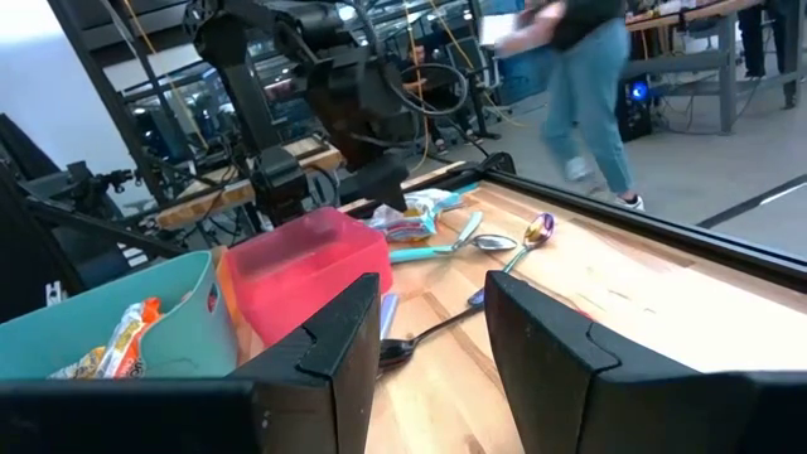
Q: What left/right and up/down correction puts the black utensil at [396, 347] dead ahead of the jaws?
A) left: 2 cm, up: 19 cm B) left: 2 cm, down: 19 cm
A: B
Q: Find the distance between the black utensil at [396, 347] and the camera.
A) 22 cm B) 7 cm C) 12 cm D) 39 cm
A: D
